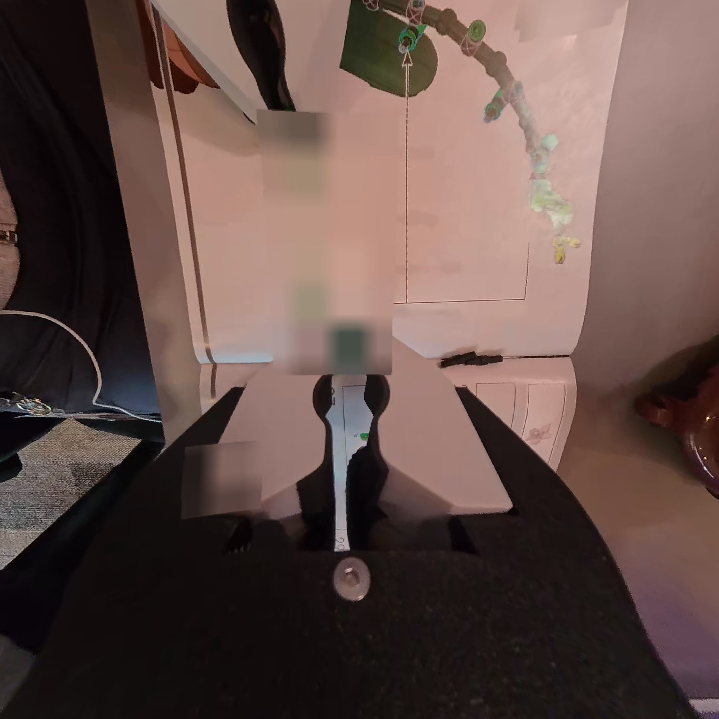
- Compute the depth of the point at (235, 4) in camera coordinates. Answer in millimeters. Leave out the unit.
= 91
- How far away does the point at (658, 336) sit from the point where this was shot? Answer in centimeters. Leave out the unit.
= 14.9
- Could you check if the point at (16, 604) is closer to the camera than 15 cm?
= no
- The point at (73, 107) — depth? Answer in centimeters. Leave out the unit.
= 22.7
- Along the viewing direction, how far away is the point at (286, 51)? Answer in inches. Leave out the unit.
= 3.8
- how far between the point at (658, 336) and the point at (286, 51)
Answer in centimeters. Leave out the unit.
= 18.7
